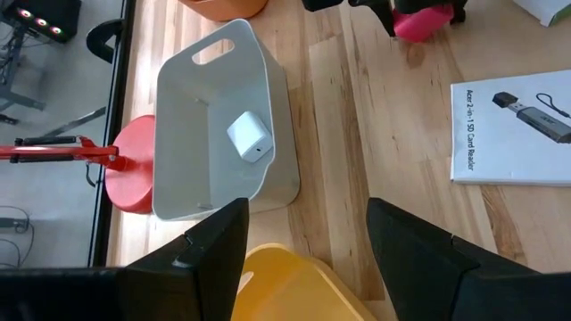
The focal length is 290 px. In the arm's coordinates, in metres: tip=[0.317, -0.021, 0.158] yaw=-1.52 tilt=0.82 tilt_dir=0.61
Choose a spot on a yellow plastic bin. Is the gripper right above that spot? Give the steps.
Yellow plastic bin: at (285, 285)
Where the gripper would land: (397, 238)
Offset right in the picture ~ -0.109 m
Offset up in the picture ~ -0.043 m
Picture right, in the arm's axes = (cos(yaw), sin(yaw)) = (cos(-1.52), sin(-1.52)) = (0.051, -0.999)
Picture up, in the arm's axes = (-sin(yaw), cos(yaw)) = (0.999, 0.051)
Move = offset right * picture right + offset up * picture up = -0.109 * (0.051, -0.999) + (-0.043) * (0.999, 0.051) = (-0.049, 0.107) m
New position = tip + move = (0.317, -0.021) + (-0.049, 0.107) = (0.268, 0.086) m
Distance to move = sqrt((-0.049)**2 + 0.107**2) = 0.118 m
Lined up (within 0.02 m)? 0.118 >= 0.02, so no
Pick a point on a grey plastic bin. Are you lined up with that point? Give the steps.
Grey plastic bin: at (178, 106)
Where the gripper would land: (397, 238)
Offset right in the picture ~ -0.234 m
Offset up in the picture ~ 0.164 m
Picture right, in the arm's axes = (cos(yaw), sin(yaw)) = (cos(-1.52), sin(-1.52)) = (0.051, -0.999)
Picture up, in the arm's axes = (-sin(yaw), cos(yaw)) = (0.999, 0.051)
Move = offset right * picture right + offset up * picture up = -0.234 * (0.051, -0.999) + 0.164 * (0.999, 0.051) = (0.152, 0.242) m
New position = tip + move = (0.317, -0.021) + (0.152, 0.242) = (0.469, 0.221) m
Distance to move = sqrt(0.152**2 + 0.242**2) = 0.286 m
Lined up (within 0.02 m)? 0.286 >= 0.02, so no
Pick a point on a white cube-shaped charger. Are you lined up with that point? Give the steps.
White cube-shaped charger: at (248, 136)
Where the gripper would land: (397, 238)
Offset right in the picture ~ -0.142 m
Offset up in the picture ~ 0.113 m
Picture right, in the arm's axes = (cos(yaw), sin(yaw)) = (cos(-1.52), sin(-1.52)) = (0.051, -0.999)
Picture up, in the arm's axes = (-sin(yaw), cos(yaw)) = (0.999, 0.051)
Move = offset right * picture right + offset up * picture up = -0.142 * (0.051, -0.999) + 0.113 * (0.999, 0.051) = (0.106, 0.148) m
New position = tip + move = (0.317, -0.021) + (0.106, 0.148) = (0.423, 0.127) m
Distance to move = sqrt(0.106**2 + 0.148**2) = 0.182 m
Lined up (within 0.02 m)? 0.182 >= 0.02, so no
